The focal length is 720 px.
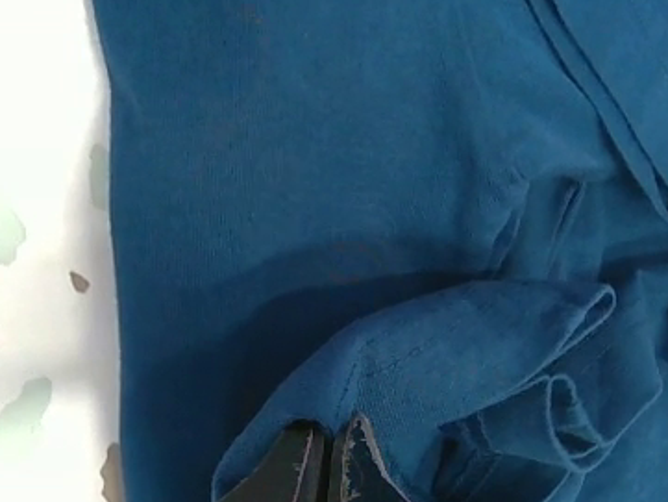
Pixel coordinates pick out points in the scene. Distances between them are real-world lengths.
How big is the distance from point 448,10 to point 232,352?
0.096 meters

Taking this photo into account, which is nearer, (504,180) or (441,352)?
(441,352)

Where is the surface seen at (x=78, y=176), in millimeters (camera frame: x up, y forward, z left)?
(15, 153, 53)

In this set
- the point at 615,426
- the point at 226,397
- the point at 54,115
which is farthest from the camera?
the point at 615,426

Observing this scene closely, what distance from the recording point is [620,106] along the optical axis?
197mm

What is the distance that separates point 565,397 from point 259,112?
108 mm

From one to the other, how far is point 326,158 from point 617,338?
11.0 cm

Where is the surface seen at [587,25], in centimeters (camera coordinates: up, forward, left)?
(5.8, 18.8, -6.6)

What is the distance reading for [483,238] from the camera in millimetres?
191

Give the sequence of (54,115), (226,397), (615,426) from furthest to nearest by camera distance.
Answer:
(615,426) > (226,397) > (54,115)

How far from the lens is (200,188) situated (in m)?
0.157

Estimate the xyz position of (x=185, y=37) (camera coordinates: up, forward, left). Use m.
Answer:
(0.042, 0.149, 0.029)

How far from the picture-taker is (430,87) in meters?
0.178

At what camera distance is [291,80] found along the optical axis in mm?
162

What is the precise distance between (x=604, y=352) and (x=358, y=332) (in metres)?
0.099

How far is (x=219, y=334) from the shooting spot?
0.170 metres

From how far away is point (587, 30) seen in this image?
0.618 ft

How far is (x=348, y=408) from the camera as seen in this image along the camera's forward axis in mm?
142

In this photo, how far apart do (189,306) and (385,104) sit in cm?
6.6

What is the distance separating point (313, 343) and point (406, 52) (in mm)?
74

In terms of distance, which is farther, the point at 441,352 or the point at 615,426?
the point at 615,426

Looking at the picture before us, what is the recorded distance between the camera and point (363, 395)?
0.153m
